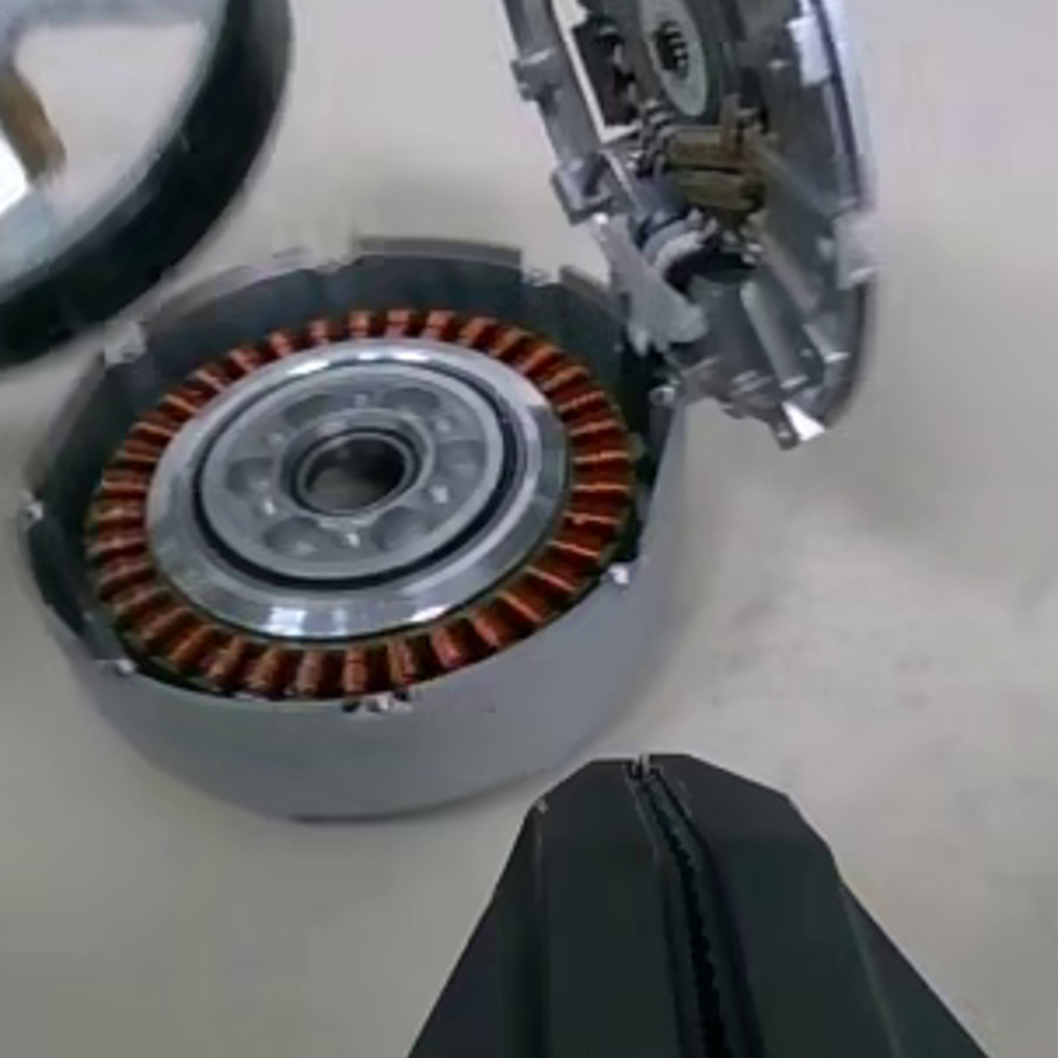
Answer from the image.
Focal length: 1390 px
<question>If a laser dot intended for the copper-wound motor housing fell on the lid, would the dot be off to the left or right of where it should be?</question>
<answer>Right</answer>
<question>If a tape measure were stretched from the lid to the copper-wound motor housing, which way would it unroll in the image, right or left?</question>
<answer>Left</answer>
